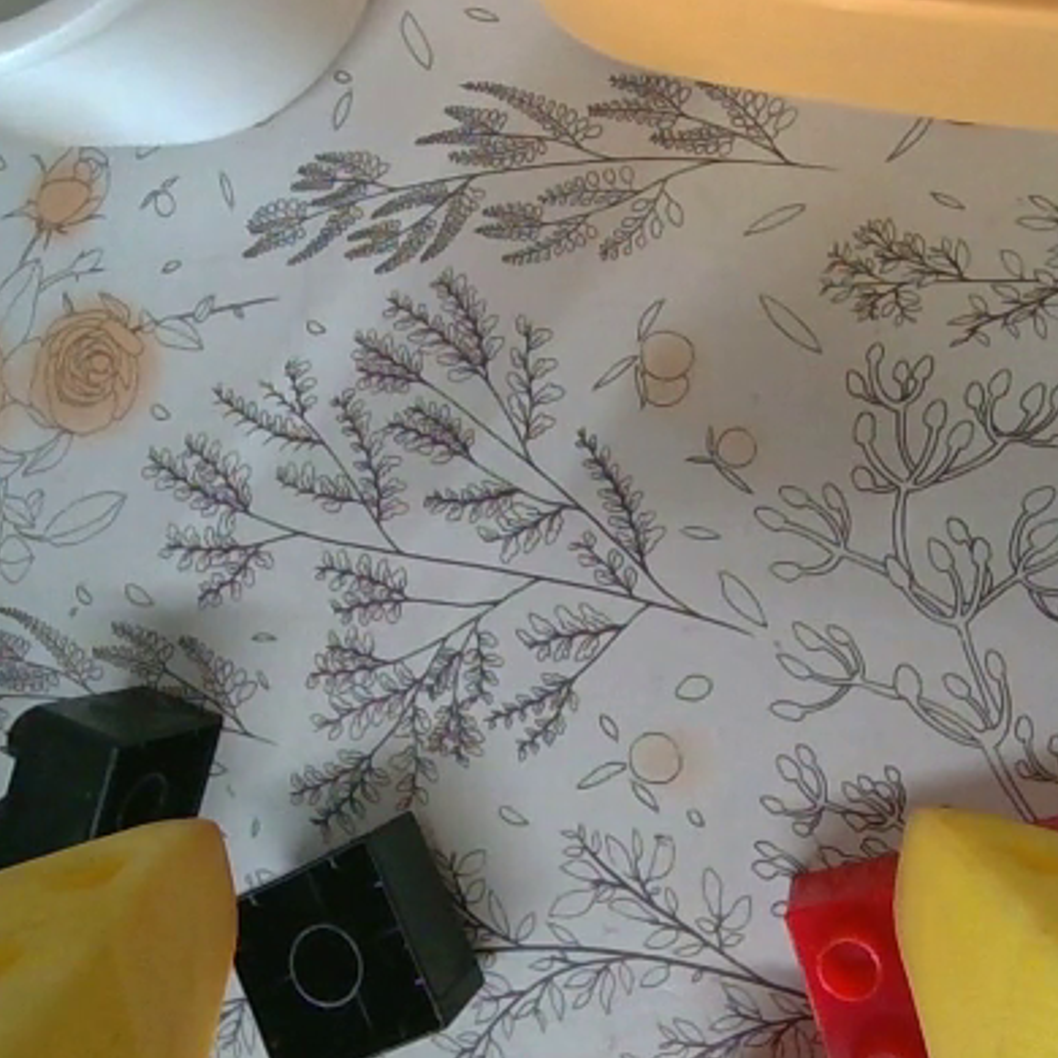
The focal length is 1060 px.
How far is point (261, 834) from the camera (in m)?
0.20
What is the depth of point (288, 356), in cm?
20.6
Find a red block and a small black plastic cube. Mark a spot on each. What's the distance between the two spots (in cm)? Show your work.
Red block: pixel (836, 907), depth ≈ 15.2 cm
Small black plastic cube: pixel (356, 956), depth ≈ 16.9 cm
Difference in the image plane ≈ 7.4 cm
Depth difference = 16.9 − 15.2 = 1.7 cm
Straight-line distance = √(difference in the image plane² + depth difference²) = √(7.4² + 1.7²) = 7.6 cm
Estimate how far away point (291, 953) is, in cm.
17.2
